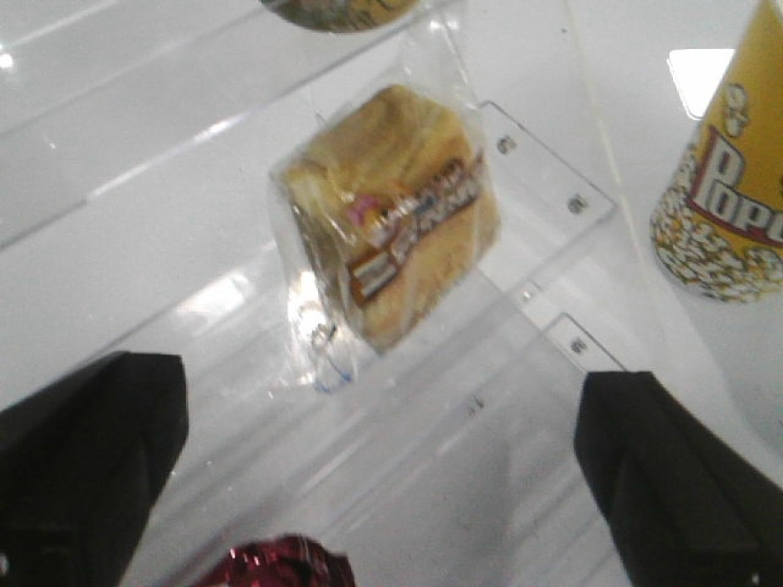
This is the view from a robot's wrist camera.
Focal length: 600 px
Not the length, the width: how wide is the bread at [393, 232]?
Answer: 64 mm
